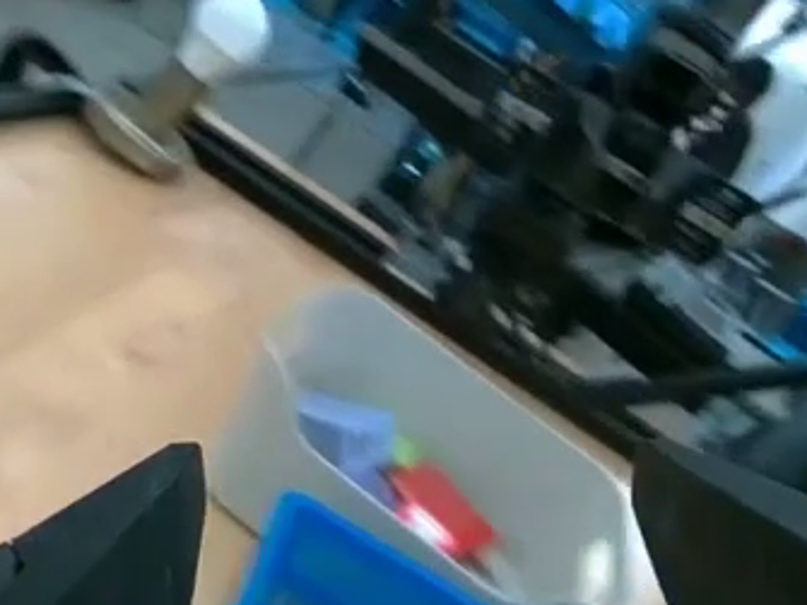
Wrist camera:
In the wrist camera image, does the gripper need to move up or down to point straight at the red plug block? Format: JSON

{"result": "down"}

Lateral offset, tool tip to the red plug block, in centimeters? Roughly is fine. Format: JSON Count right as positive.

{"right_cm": 4}

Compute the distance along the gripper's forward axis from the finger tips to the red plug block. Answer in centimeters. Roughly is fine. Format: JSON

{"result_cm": 25}

